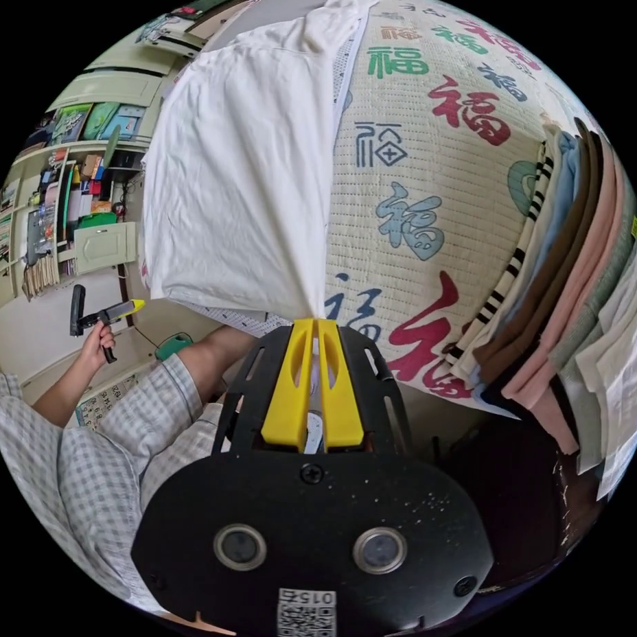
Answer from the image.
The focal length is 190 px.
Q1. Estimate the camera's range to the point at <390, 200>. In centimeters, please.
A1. 22.6 cm

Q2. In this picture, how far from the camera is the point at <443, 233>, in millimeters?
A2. 215 mm

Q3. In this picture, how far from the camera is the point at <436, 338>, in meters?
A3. 0.260 m

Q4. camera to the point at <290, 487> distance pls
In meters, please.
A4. 0.039 m

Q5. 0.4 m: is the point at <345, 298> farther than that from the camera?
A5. no

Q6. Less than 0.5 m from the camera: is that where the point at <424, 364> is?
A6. yes

